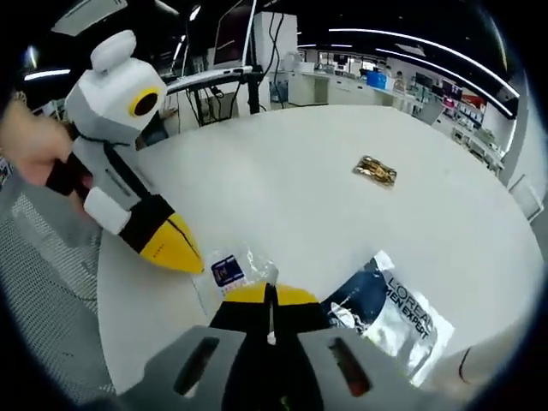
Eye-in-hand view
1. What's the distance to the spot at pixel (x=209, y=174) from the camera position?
232 millimetres from the camera.
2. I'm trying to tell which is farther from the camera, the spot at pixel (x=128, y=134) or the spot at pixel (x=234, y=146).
I'd go with the spot at pixel (x=234, y=146).
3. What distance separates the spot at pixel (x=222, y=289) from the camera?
It's 120 millimetres away.
